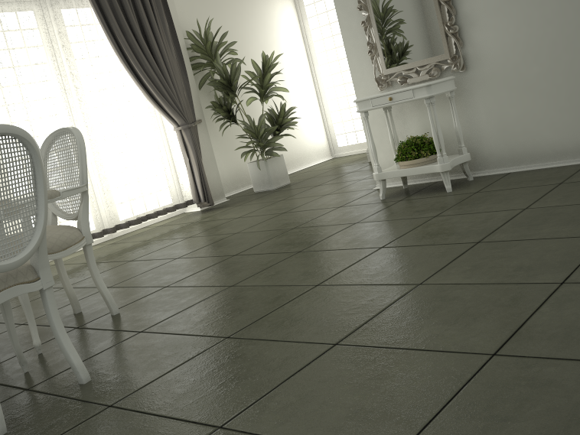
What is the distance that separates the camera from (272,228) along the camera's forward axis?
17.1 ft

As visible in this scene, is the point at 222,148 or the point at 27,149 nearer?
the point at 27,149

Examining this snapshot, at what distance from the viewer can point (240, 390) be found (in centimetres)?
228

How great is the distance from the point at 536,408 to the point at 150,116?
589cm

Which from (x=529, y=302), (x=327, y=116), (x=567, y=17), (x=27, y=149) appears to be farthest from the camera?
(x=327, y=116)

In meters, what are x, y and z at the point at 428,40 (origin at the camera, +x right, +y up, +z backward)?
(1.07, 1.36, -5.10)

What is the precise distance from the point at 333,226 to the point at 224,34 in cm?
388

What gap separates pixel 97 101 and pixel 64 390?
4.41 m

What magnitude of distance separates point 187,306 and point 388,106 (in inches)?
90.4

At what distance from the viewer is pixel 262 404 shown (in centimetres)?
213

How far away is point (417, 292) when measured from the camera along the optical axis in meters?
2.81

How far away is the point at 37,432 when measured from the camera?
238cm

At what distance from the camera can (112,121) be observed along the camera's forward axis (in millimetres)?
6657

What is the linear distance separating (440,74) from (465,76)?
214 millimetres

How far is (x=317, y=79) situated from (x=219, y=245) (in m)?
5.09

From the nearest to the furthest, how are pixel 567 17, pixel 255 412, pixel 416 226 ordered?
pixel 255 412 → pixel 416 226 → pixel 567 17

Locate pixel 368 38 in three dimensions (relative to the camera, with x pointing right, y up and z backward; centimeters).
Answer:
(64, 147, -546)

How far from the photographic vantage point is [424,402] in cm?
187

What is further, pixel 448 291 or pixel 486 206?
pixel 486 206

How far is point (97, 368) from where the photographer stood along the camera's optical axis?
291 centimetres

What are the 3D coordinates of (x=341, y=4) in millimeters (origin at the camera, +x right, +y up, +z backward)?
(434, 1788, -5584)

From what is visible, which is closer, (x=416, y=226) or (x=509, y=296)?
(x=509, y=296)

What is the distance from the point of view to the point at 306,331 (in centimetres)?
269
